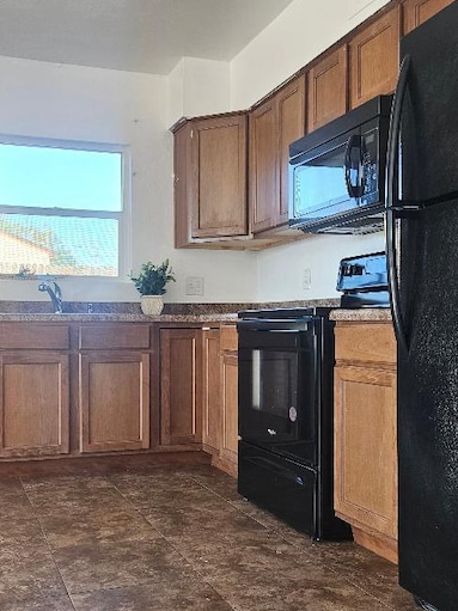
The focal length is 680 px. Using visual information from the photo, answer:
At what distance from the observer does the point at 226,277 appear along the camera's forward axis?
484 cm

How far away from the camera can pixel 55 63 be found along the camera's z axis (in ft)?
14.9

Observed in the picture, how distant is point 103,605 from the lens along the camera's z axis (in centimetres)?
195

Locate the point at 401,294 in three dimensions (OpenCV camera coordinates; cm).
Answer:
(48, -3, 198)

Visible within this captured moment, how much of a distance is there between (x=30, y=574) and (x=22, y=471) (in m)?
1.66

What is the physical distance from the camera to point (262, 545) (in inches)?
101

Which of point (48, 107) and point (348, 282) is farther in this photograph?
point (48, 107)

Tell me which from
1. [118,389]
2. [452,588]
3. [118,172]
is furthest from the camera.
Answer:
[118,172]

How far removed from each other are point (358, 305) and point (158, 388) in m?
1.55

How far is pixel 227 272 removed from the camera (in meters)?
4.84

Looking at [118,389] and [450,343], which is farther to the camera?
[118,389]

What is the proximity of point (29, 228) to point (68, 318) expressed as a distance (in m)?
0.91

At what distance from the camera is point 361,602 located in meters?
2.03

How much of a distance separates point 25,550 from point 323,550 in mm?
1117

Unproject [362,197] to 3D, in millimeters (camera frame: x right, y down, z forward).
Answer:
(544, -438, 2876)

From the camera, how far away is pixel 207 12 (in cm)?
398

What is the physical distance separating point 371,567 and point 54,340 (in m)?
2.21

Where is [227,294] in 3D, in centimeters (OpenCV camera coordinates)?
(-1, -7, 484)

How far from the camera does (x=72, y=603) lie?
1.96m

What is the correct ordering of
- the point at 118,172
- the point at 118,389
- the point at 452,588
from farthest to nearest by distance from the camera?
1. the point at 118,172
2. the point at 118,389
3. the point at 452,588

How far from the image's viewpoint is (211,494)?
3.42 m

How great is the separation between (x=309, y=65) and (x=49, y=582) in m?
2.75

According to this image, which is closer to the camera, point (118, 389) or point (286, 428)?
point (286, 428)
